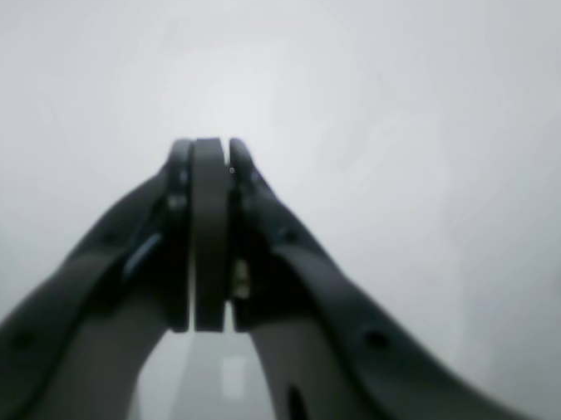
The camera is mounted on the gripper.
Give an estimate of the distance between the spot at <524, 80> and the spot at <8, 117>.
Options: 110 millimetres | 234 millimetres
234 millimetres
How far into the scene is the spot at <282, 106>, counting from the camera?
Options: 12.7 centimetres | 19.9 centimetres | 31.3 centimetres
19.9 centimetres
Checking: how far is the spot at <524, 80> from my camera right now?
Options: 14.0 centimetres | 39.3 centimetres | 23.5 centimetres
23.5 centimetres
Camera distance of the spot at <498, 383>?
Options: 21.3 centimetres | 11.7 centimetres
21.3 centimetres
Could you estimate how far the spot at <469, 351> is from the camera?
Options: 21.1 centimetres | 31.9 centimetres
21.1 centimetres
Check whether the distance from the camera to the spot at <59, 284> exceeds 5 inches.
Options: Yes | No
No
